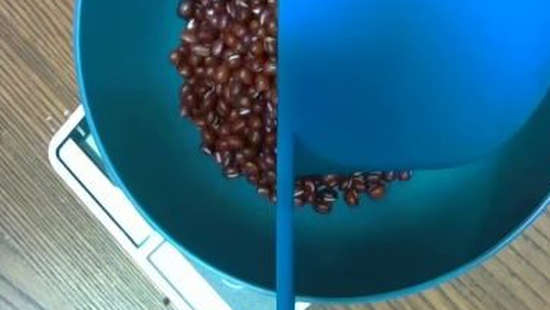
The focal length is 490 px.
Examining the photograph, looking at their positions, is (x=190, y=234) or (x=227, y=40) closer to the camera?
(x=190, y=234)

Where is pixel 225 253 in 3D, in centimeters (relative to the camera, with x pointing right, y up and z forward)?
(-1.7, -3.4, 17.1)

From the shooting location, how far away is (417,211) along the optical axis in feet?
0.647

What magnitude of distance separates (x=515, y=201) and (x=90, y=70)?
0.146m

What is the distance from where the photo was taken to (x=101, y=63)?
0.174 meters

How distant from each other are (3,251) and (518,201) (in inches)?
10.71

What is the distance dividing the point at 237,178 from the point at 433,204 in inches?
3.25

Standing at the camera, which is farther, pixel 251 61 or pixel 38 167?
pixel 38 167

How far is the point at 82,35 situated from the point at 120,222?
119mm

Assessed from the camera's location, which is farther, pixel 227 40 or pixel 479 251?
pixel 227 40

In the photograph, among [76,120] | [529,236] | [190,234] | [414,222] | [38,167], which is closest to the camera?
[190,234]

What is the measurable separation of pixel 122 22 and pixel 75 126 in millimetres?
95

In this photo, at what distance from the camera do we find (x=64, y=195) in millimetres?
280

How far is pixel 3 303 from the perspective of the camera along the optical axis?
287 mm

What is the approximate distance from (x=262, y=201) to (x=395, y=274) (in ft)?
0.234

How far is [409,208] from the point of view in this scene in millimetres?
201

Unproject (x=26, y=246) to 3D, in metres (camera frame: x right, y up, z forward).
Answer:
(-0.141, -0.053, 0.284)

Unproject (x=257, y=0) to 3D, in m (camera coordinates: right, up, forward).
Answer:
(-0.007, 0.061, 0.202)

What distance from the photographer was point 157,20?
0.665 feet

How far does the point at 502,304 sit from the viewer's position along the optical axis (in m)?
0.241

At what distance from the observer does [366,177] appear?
20.8cm

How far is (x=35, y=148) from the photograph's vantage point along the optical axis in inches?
11.09

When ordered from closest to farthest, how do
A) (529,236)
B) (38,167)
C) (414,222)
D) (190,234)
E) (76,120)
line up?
(190,234) → (414,222) → (529,236) → (76,120) → (38,167)
